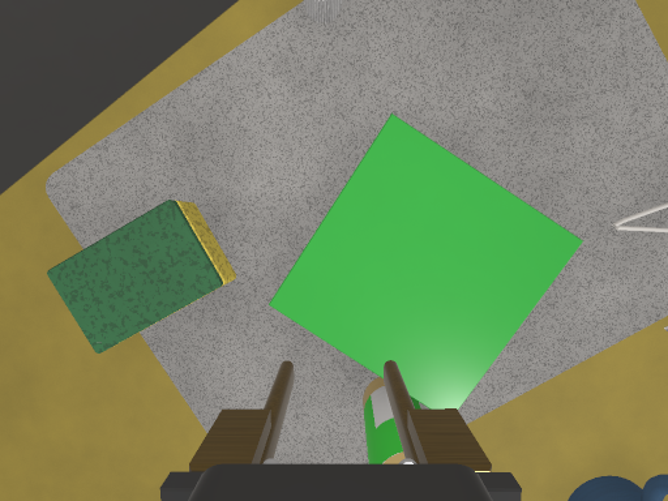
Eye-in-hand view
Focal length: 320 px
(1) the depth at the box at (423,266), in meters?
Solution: approx. 0.196 meters
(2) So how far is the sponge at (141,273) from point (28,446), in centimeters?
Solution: approx. 19.5 centimeters
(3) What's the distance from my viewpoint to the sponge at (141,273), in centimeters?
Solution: approx. 20.4 centimeters
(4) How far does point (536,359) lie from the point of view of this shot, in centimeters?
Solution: approx. 23.4 centimeters
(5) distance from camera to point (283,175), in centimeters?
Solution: approx. 22.7 centimeters
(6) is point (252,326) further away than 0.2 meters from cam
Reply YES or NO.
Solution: YES
